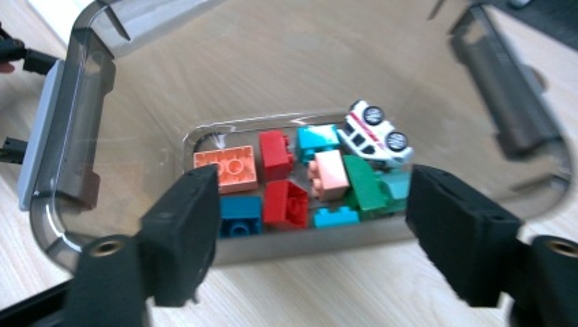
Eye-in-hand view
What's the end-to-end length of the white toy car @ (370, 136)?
5.9 cm
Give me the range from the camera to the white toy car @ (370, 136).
23.8 cm
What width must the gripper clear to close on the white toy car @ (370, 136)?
3.5 cm
